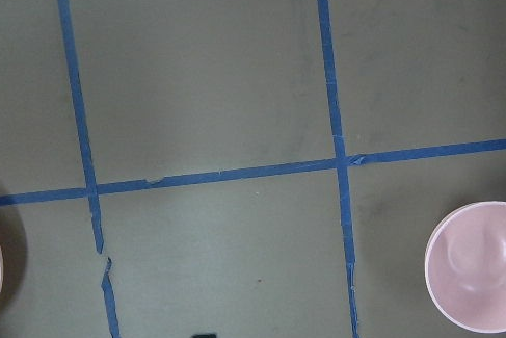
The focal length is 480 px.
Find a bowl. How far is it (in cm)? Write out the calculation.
Position in the image: (491, 253)
Opposite edges: (492, 201), (492, 332)
Apparent span = 332 − 201 = 131 px
Physical span ≈ 11.6 cm
Depth = focal length × physical span ÷ apparent span = 480 × 11.6 ÷ 131 = 42.5 cm
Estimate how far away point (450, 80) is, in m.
0.452
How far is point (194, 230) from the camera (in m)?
0.466
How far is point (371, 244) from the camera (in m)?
0.470
